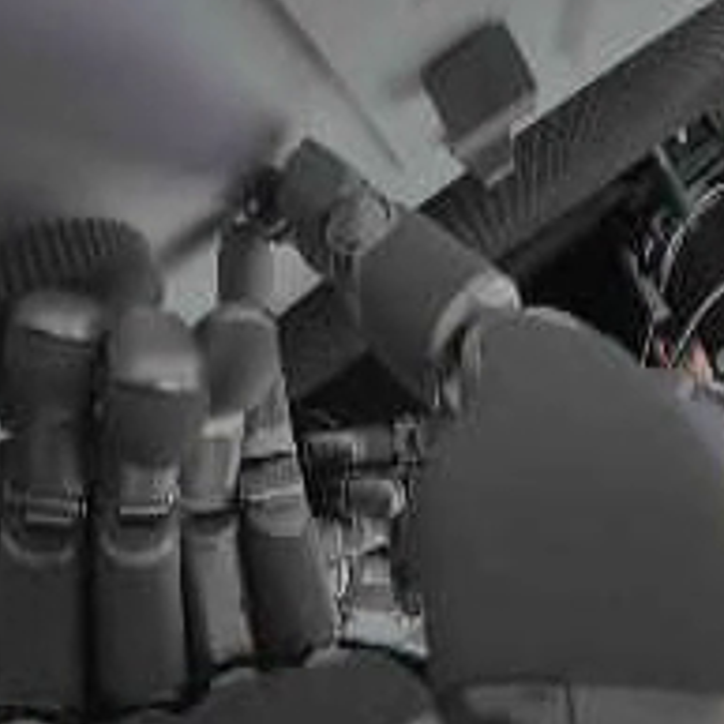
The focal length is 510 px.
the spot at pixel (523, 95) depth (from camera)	9.7cm
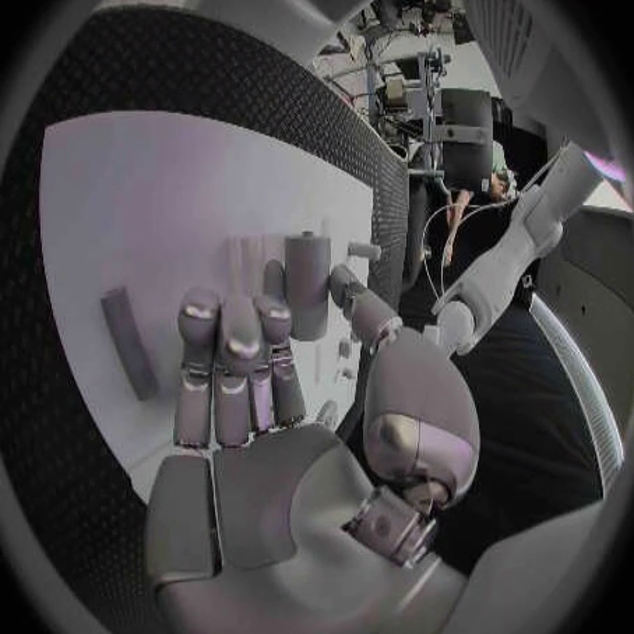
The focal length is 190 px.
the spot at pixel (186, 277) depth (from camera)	9.7cm
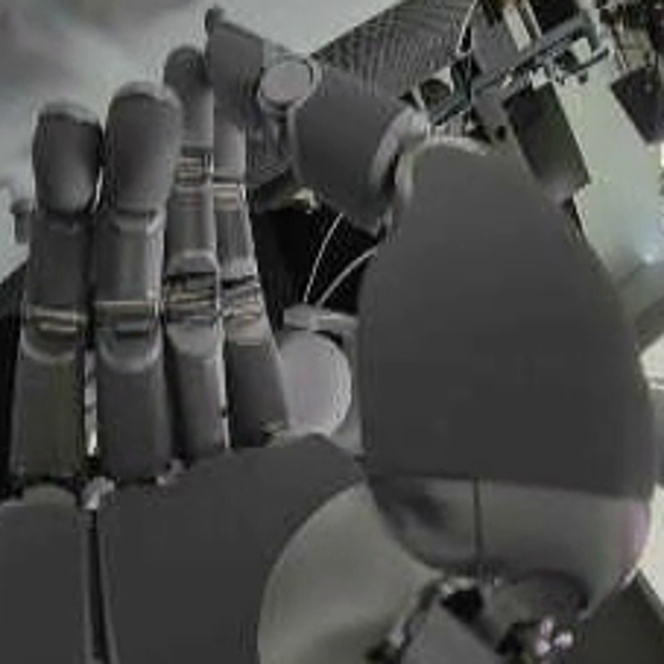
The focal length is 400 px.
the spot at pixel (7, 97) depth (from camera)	8.9cm
